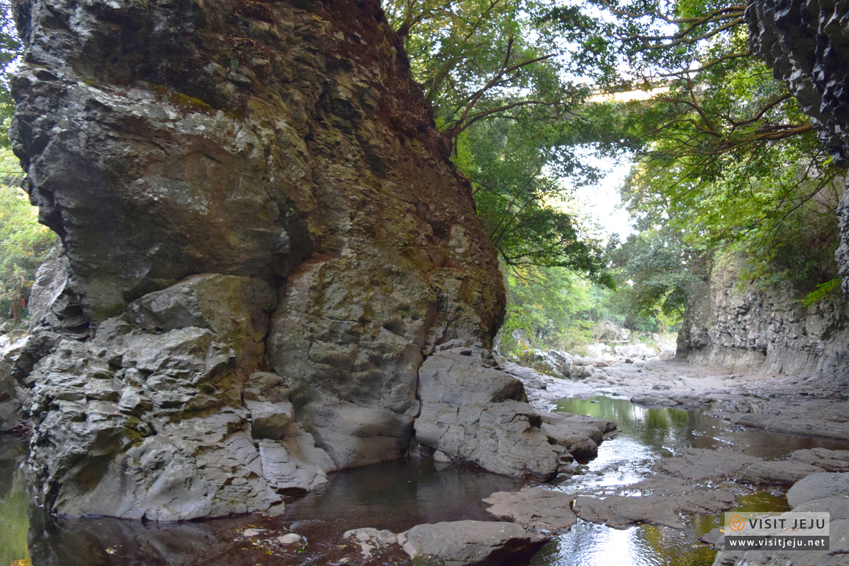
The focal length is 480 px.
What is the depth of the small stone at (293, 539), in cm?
421.1
